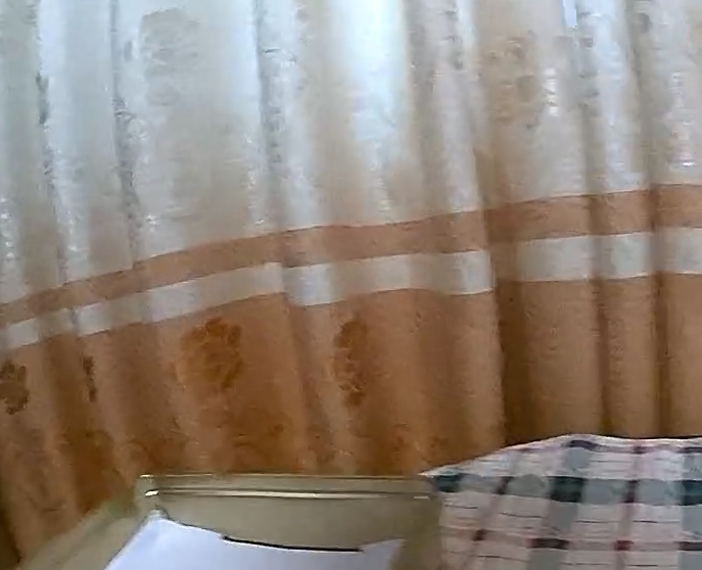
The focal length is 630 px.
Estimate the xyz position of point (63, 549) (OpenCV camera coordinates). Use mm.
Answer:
(-163, 132, 296)

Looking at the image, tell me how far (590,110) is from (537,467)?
268 mm

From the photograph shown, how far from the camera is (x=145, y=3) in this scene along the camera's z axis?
612 millimetres

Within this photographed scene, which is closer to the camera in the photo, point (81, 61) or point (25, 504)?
point (81, 61)

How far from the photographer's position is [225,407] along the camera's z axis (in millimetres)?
662

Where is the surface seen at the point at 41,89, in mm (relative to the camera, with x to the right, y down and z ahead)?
(-385, -255, 685)

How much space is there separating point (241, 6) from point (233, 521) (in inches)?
20.52

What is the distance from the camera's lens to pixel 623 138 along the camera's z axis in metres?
0.429

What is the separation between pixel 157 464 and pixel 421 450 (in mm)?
338

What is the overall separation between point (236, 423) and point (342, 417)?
0.580 feet

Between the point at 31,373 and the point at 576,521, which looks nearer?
the point at 576,521

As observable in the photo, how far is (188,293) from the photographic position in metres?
0.643

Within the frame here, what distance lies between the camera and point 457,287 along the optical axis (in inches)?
19.98

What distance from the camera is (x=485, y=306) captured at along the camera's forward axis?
49.5 centimetres

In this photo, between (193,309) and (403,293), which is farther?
(193,309)

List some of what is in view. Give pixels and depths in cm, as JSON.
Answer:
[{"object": "curtain", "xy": [564, 125], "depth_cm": 45.4}]

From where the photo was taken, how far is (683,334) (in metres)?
0.415

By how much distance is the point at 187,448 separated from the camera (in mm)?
652
